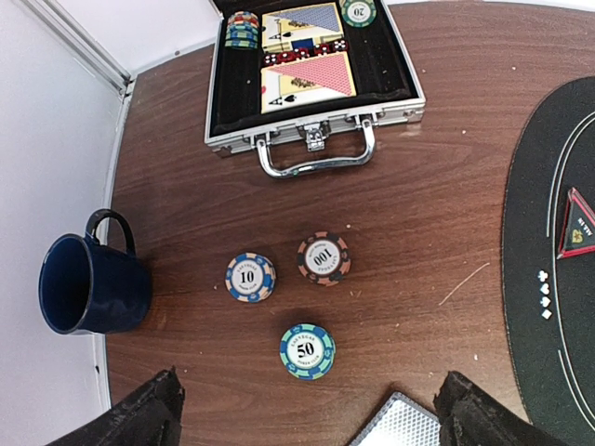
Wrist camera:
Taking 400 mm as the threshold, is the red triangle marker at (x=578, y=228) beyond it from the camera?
no
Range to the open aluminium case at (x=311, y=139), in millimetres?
263 mm
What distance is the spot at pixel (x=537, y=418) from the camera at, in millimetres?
179 mm
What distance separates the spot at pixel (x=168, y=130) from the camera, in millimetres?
340 mm
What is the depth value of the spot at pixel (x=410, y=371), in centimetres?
22.0 cm
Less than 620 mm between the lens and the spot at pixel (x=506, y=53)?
yes
